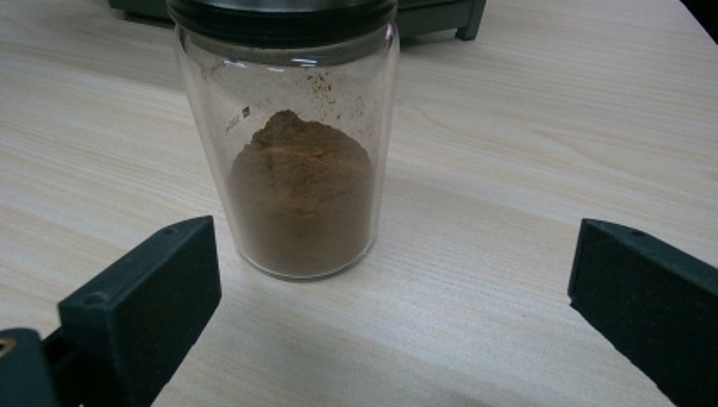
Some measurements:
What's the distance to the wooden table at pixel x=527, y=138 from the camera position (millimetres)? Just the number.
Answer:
278
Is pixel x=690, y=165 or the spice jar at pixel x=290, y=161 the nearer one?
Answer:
spice jar at pixel x=290, y=161
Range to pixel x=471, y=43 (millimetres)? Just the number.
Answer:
399
